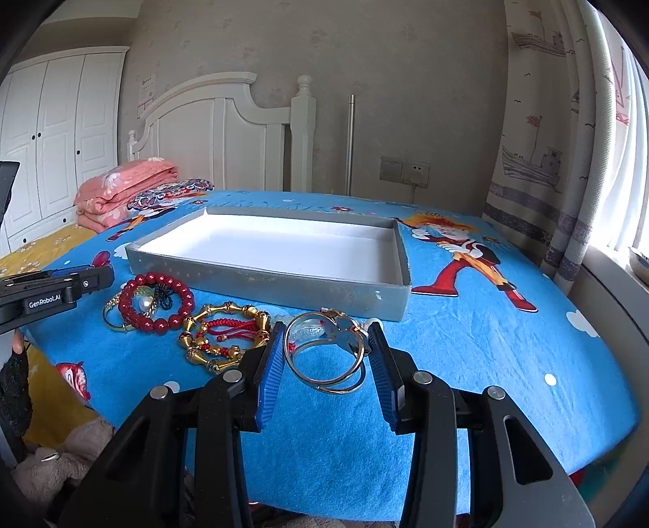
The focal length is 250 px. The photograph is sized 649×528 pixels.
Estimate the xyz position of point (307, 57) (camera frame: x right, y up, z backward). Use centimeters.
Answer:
(-7.5, 83.1, -72.4)

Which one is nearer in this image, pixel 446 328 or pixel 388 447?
pixel 388 447

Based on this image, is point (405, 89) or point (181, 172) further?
point (181, 172)

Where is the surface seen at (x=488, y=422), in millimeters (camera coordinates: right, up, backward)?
(45, -43, -49)

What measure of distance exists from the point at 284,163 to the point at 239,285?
2.836ft

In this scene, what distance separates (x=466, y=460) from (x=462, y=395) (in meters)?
0.064

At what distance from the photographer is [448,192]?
770 millimetres

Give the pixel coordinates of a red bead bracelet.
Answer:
(156, 303)

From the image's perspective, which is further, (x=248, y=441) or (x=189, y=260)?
(x=189, y=260)

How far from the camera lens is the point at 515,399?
11.0 cm

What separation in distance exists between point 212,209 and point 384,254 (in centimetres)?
26.7

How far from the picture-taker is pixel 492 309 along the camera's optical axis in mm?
198

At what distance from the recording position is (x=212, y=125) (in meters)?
0.958

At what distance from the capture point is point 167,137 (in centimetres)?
109.7

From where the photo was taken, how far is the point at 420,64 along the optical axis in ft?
1.982

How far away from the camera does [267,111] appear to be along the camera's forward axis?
84.0cm

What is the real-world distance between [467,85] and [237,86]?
91.8 cm

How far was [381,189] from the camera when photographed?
2.818 feet
